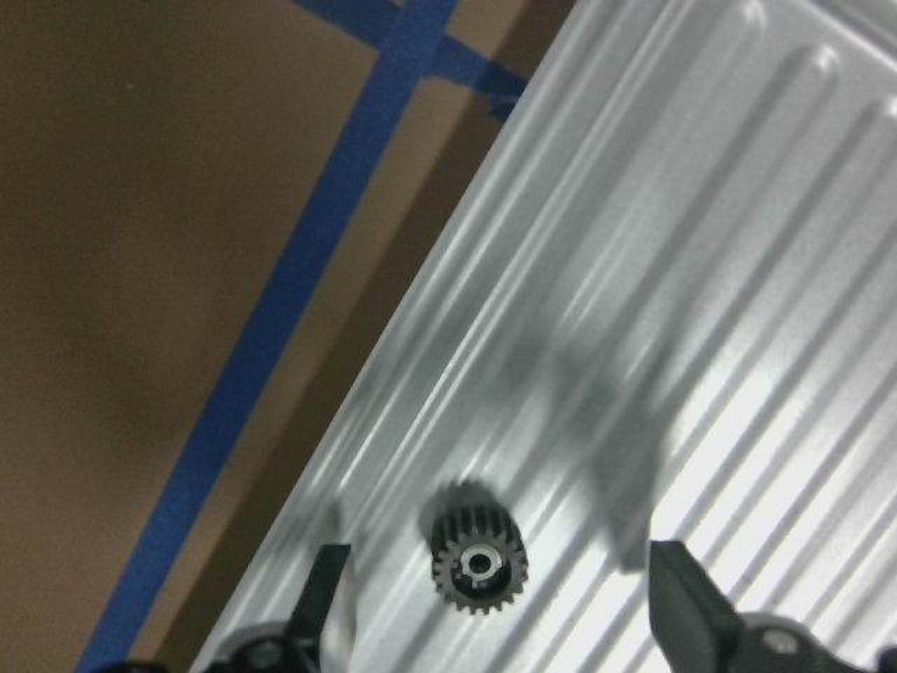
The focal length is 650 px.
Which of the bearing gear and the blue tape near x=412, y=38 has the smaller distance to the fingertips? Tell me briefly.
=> The nearer one: the bearing gear.
